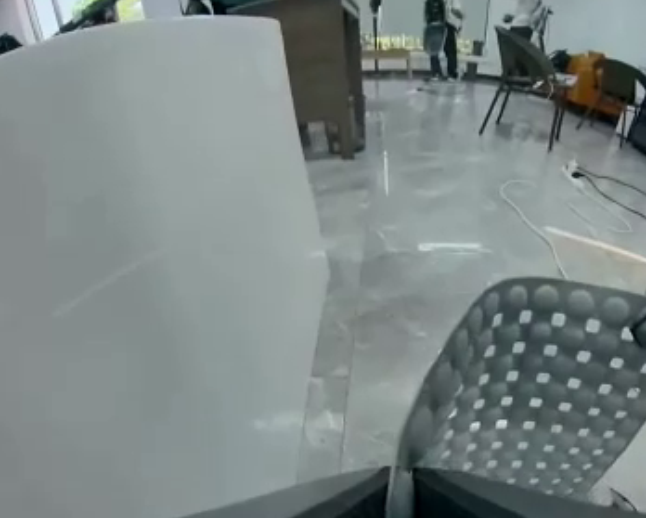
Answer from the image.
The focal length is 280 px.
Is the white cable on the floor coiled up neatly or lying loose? Lying loose
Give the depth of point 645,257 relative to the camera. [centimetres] 58.5 centimetres.
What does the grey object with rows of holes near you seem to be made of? It seems to be made of moulded plastic.
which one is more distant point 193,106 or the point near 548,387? Point 193,106.
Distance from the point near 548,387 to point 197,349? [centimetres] 30.4 centimetres.
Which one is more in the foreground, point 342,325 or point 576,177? Point 342,325.
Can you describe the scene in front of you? I'm looking across an indoor room with a shiny grey floor, with a large smooth white surface filling the left side and a grey perforated chair-like object at the lower right. Farther back there are chairs, a brown piece of furniture, cables on the floor and someone's legs near the far wall.
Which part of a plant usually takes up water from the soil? The roots usually take up water from the soil.
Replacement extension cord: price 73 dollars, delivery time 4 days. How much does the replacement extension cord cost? The replacement extension cord costs 73 dollars.
